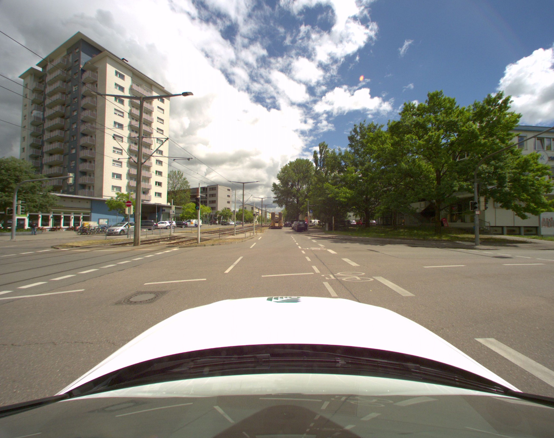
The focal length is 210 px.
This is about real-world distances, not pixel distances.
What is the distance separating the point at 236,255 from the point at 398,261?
673cm

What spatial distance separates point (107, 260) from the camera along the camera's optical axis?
28.1 feet

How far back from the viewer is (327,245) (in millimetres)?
13133

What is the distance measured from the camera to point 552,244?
41.7ft

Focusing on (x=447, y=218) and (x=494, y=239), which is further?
(x=447, y=218)

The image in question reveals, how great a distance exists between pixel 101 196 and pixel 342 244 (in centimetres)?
5020

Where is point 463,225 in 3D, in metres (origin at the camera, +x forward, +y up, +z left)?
(23.61, -0.93, -20.85)

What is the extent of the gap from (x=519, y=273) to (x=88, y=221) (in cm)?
5277

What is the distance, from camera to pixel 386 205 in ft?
60.7

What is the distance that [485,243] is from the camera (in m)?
13.8

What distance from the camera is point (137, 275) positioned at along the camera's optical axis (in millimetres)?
6140

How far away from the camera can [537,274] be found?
554 cm

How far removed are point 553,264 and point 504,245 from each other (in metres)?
7.49

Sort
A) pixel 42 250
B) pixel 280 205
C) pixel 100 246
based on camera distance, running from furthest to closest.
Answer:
pixel 280 205, pixel 100 246, pixel 42 250

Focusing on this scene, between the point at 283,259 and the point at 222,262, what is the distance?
2415 mm

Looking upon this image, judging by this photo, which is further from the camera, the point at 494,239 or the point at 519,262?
the point at 494,239

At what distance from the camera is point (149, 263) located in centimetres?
799

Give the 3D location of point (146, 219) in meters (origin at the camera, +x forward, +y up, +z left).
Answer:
(51.02, -0.30, 33.12)

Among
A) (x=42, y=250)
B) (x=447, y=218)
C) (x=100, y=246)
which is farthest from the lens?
(x=447, y=218)

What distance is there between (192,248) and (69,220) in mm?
45660

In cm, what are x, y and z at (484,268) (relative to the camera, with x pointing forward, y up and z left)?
(640, -154, -629)

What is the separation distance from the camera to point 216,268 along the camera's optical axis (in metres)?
6.87

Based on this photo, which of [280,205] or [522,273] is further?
[280,205]
